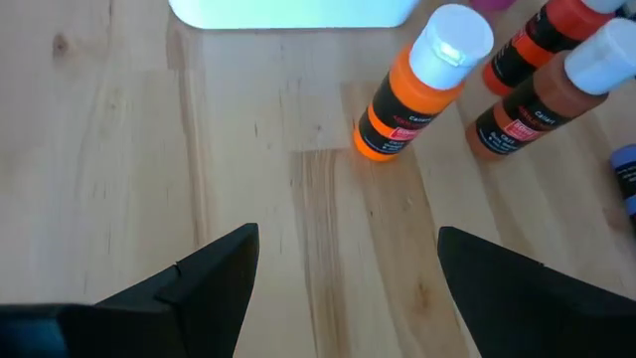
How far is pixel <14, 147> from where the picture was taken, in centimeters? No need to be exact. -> About 17 centimeters.
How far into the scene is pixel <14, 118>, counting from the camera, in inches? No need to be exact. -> About 7 inches.
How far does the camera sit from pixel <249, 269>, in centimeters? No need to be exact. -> About 10 centimeters.
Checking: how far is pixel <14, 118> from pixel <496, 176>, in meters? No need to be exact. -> About 0.30 meters.
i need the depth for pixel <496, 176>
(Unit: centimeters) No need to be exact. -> About 22 centimeters.
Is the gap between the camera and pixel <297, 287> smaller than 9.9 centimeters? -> No.
